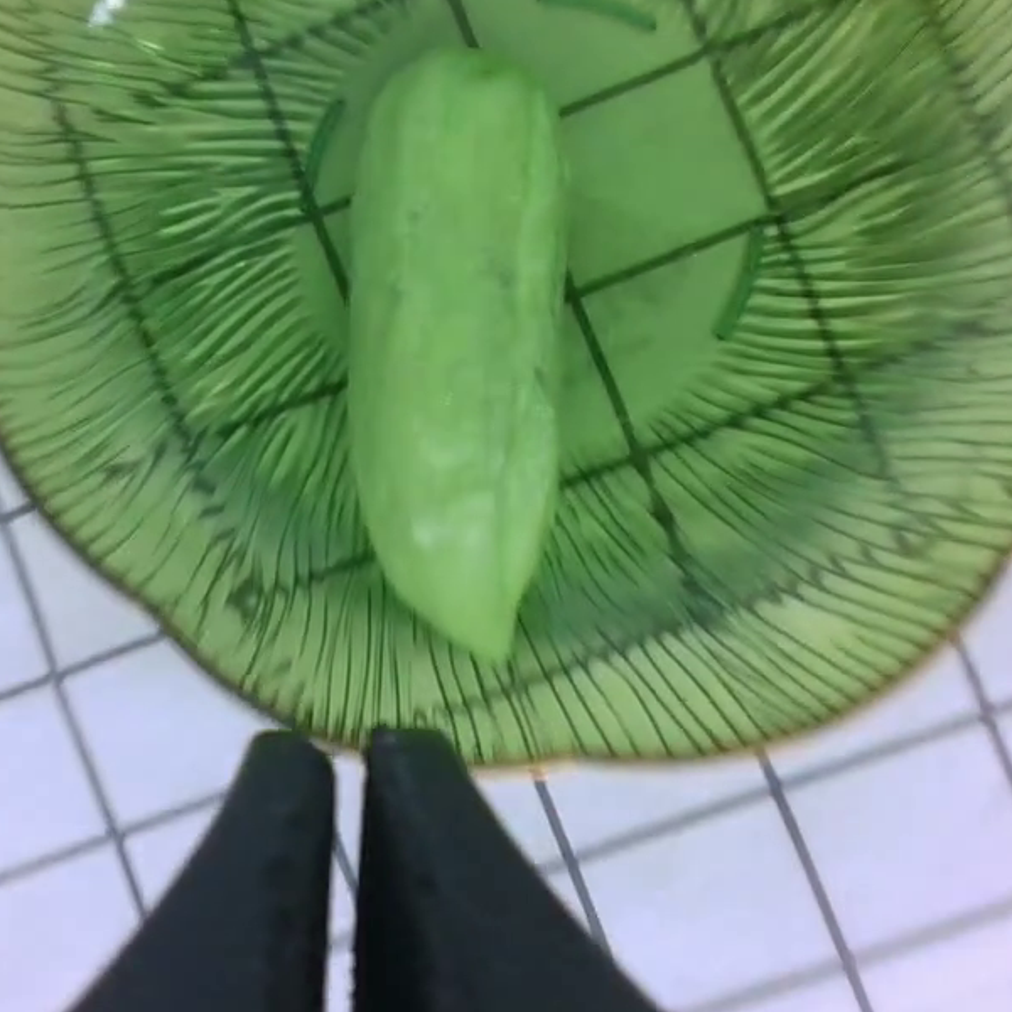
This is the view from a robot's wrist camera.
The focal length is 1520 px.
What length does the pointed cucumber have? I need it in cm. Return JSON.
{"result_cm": 12.1}
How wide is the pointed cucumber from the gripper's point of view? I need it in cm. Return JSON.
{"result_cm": 4.2}
